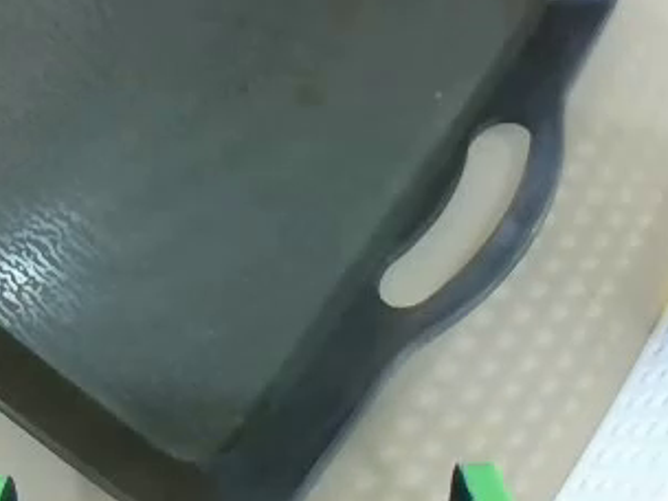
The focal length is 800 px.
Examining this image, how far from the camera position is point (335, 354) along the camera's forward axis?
26.1 cm

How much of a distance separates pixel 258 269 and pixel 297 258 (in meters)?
0.014

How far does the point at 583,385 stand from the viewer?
29.9 centimetres

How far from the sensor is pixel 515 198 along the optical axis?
26.5 cm

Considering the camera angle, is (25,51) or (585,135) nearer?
(25,51)

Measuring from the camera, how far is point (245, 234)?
0.873 ft

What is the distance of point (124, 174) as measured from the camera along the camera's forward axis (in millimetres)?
257

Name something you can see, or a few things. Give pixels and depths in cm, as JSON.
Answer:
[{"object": "dark tray", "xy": [69, 115], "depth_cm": 25.5}, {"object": "white basket", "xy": [649, 442], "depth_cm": 25.5}]

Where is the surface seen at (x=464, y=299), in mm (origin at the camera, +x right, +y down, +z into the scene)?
(41, 15, 250)

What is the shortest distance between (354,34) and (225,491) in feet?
0.551

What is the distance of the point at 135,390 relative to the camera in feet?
0.811

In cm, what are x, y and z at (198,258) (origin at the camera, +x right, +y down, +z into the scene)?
(-4.4, 0.3, 26.0)

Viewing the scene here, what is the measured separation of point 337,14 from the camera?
0.948ft

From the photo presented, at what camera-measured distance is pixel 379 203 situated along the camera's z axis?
0.282 meters

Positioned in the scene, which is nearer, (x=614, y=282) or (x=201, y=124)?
(x=201, y=124)

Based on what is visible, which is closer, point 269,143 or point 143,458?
point 143,458

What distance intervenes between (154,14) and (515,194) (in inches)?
5.55

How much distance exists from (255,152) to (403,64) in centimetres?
6.8
